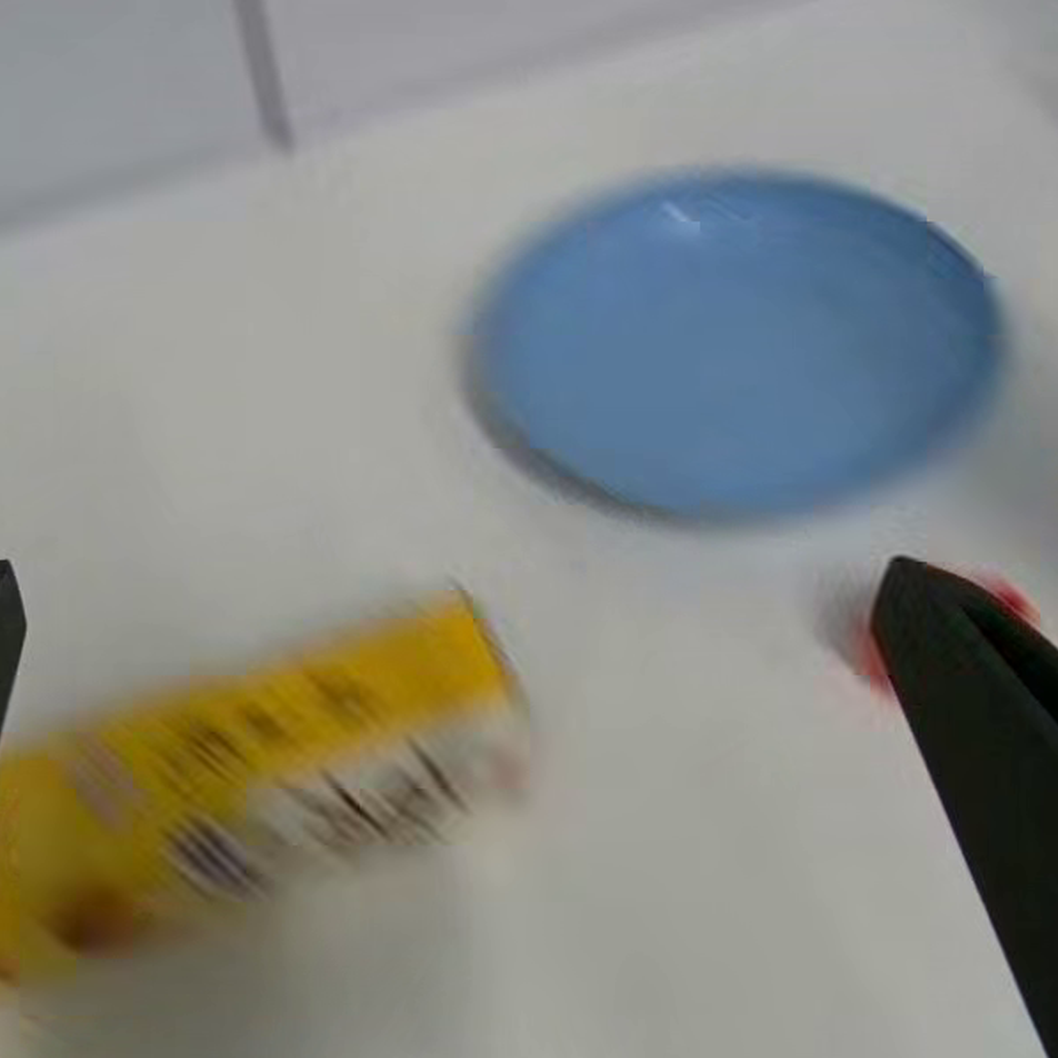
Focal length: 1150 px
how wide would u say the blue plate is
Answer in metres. 0.198m
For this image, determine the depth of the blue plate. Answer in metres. 0.469m
